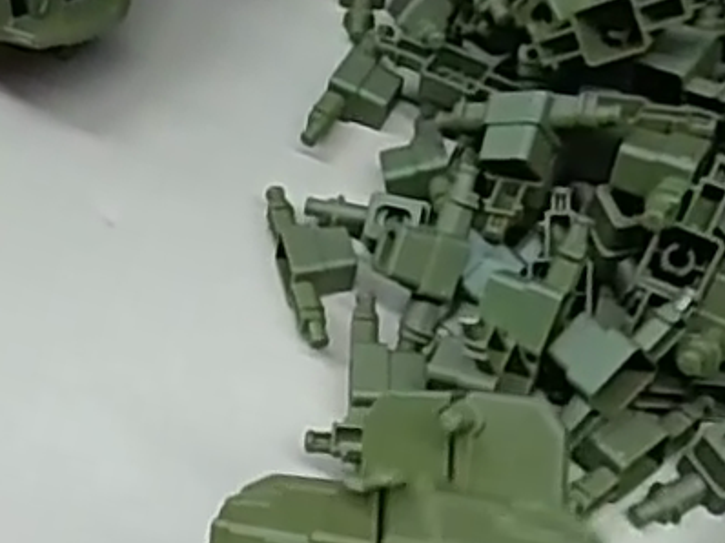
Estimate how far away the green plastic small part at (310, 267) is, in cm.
39.1
